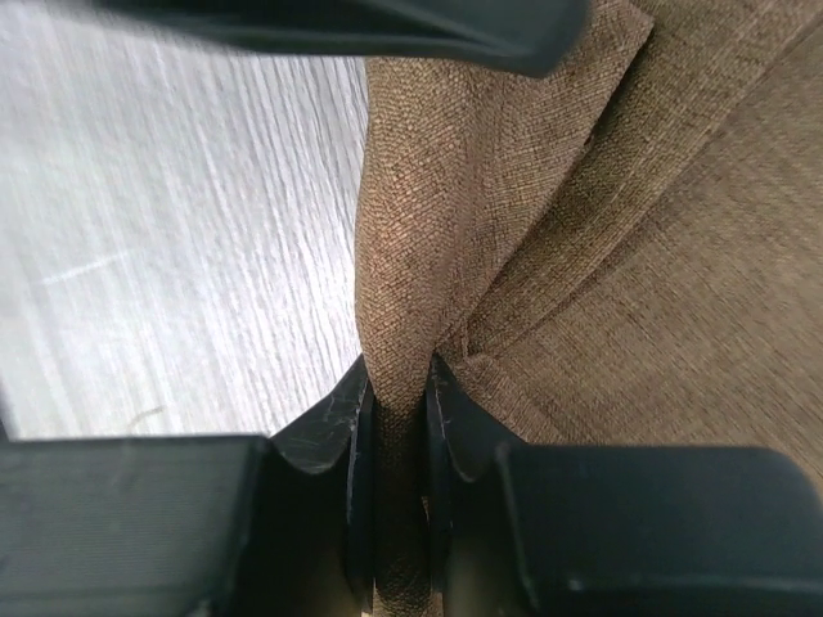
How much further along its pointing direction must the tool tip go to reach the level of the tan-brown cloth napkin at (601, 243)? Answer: 0.6 inches.
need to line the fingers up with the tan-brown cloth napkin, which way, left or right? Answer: Right.
